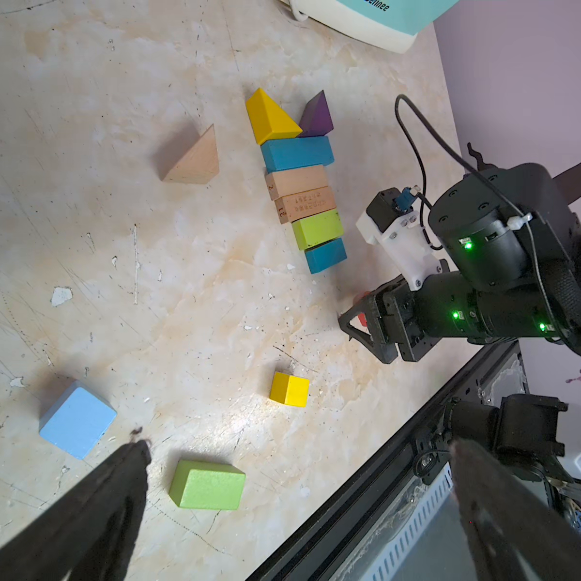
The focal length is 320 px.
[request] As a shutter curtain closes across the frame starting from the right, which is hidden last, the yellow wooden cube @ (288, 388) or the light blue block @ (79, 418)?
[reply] the light blue block
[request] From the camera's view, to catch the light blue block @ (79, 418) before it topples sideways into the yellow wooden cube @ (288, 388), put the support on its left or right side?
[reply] right
